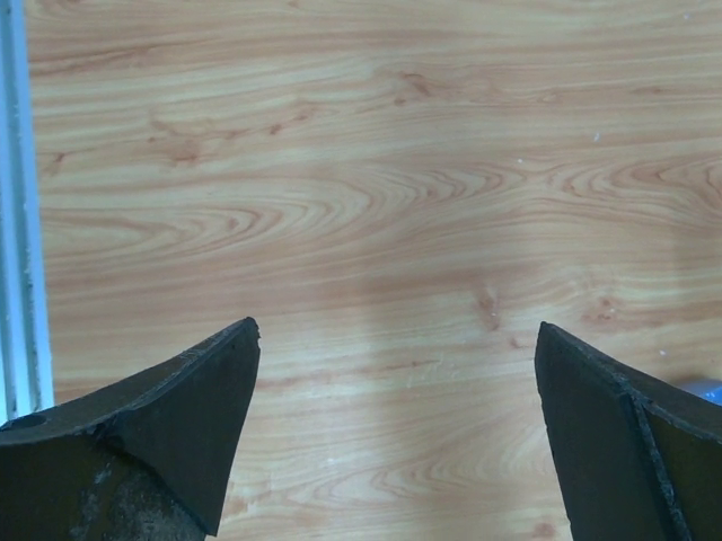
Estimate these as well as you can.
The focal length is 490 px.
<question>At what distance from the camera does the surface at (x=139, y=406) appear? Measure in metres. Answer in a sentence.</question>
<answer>The depth is 0.085 meters.</answer>
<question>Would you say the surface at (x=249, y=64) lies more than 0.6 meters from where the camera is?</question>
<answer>no</answer>
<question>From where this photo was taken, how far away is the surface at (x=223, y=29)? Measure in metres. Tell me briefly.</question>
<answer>Looks like 0.381 meters.</answer>
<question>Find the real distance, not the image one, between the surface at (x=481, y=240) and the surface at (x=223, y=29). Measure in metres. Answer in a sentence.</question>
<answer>My estimate is 0.254 meters.</answer>
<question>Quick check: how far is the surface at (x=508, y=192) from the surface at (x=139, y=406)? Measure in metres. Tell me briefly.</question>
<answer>Roughly 0.330 meters.</answer>
